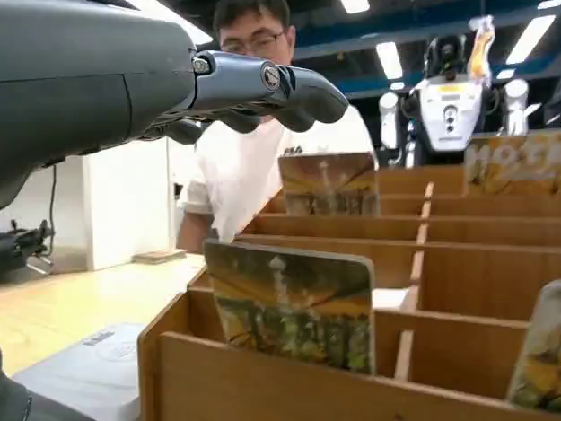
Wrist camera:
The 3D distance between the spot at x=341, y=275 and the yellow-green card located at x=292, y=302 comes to 0.8 inches.
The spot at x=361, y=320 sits 4.4 inches from the camera.
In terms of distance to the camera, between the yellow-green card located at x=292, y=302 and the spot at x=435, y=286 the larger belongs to the spot at x=435, y=286.
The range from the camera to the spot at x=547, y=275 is 6.3 inches.
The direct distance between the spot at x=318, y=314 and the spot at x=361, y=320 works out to 0.5 inches.
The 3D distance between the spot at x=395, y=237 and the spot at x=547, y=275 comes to 2.6 inches.
